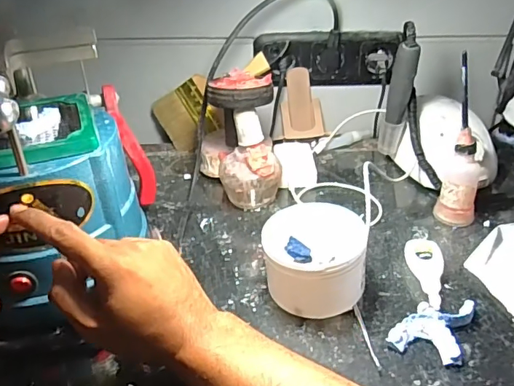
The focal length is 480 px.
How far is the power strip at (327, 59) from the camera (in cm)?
69.0
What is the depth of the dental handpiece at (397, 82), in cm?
59.3
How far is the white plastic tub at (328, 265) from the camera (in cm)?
44.0
